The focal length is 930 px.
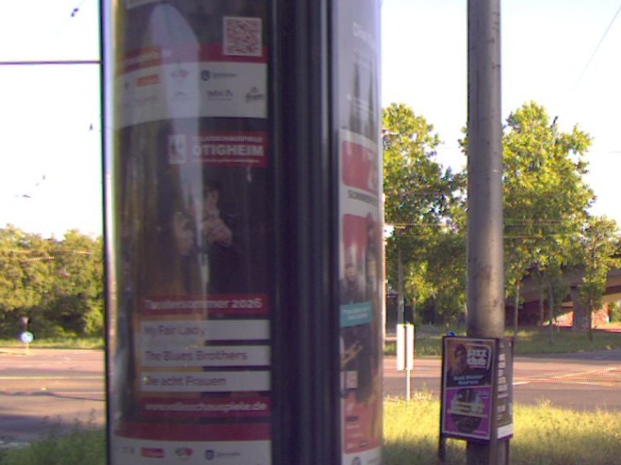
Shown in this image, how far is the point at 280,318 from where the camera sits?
4545 mm

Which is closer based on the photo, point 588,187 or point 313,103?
point 313,103

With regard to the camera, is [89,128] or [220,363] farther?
[89,128]

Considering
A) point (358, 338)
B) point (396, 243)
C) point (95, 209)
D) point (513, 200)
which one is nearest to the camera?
point (358, 338)

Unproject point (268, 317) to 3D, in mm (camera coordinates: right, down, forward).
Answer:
(-199, 395, 4536)

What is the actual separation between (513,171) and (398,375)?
48580 mm

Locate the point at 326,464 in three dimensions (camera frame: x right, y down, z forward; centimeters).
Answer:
(8, 111, 459)

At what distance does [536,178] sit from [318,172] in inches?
2351

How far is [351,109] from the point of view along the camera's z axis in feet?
16.6

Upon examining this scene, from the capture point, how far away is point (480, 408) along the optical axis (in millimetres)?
7788

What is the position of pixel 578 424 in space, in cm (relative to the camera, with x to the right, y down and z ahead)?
(316, 217, 1059)

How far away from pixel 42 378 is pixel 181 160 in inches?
767

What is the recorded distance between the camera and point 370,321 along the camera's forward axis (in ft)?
16.7

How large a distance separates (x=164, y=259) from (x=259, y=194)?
0.54 meters

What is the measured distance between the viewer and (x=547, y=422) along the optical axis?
1046cm

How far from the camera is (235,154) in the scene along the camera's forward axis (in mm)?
4594

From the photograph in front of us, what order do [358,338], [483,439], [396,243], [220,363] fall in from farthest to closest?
1. [396,243]
2. [483,439]
3. [358,338]
4. [220,363]

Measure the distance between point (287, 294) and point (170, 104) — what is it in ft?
3.38

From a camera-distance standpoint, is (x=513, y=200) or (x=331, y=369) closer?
(x=331, y=369)

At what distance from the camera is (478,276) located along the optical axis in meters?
8.03

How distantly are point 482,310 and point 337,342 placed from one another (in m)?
3.48

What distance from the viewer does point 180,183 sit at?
4.66 meters

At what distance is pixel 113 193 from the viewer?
4868 millimetres
